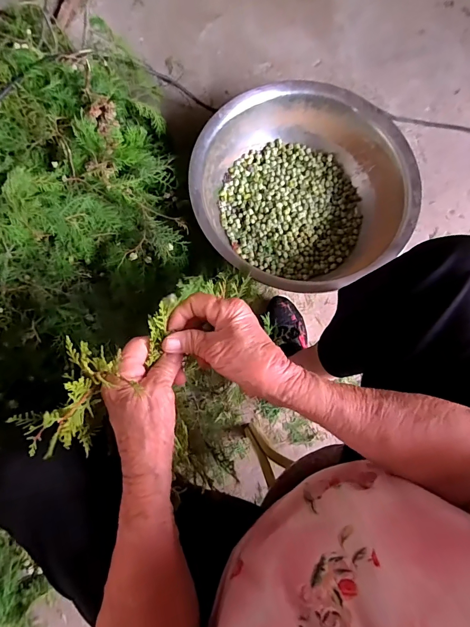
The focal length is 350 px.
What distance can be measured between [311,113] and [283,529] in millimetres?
800

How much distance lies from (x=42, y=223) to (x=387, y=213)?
0.712 metres

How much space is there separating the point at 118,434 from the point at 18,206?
515 mm

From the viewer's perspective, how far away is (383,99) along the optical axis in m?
0.883

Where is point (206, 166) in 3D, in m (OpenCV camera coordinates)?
(-0.060, -0.311, 0.744)

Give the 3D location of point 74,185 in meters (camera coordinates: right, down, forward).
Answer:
(-0.300, -0.238, 0.656)

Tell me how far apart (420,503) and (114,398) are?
248 millimetres

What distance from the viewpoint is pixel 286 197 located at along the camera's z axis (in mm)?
802

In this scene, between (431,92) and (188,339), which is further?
(431,92)

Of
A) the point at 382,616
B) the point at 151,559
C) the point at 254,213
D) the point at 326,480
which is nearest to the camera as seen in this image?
the point at 382,616

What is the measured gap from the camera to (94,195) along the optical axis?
0.672 metres

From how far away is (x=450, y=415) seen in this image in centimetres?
27.6

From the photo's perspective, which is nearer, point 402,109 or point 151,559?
point 151,559

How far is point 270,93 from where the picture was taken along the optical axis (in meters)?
0.733

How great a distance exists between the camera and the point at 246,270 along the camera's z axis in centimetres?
64.1

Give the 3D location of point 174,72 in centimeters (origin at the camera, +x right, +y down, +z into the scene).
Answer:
(-15.3, -60.9, 88.9)

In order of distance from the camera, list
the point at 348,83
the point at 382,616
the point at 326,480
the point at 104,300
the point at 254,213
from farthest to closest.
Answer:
the point at 348,83 → the point at 254,213 → the point at 104,300 → the point at 326,480 → the point at 382,616

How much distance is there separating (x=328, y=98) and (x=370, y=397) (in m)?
0.689

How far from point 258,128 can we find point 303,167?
135 mm

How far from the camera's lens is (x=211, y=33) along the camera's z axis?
920mm

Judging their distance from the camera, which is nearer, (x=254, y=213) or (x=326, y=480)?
(x=326, y=480)

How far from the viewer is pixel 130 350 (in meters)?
0.312

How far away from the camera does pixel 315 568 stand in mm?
259
